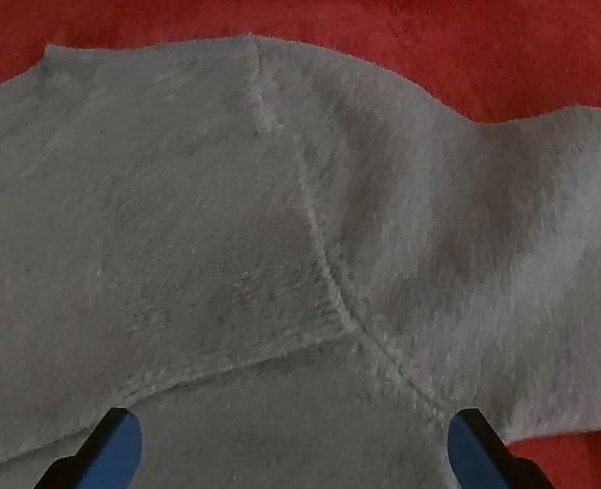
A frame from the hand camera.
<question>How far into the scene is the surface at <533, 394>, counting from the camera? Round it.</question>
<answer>14 cm.</answer>
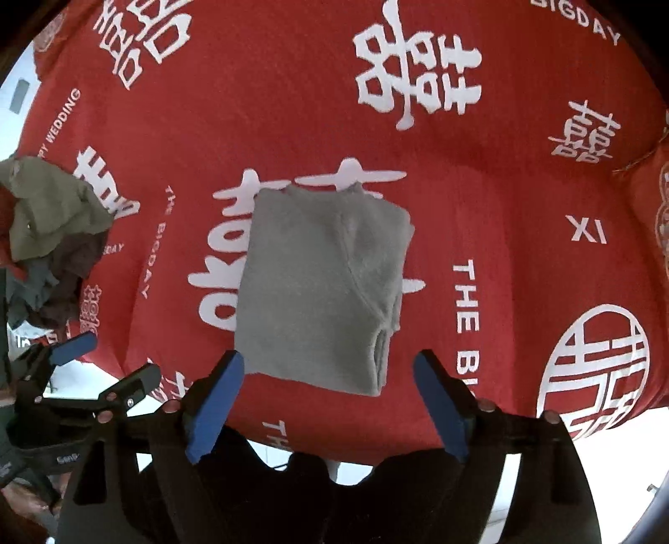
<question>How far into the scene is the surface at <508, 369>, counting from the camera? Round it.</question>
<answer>29 cm.</answer>
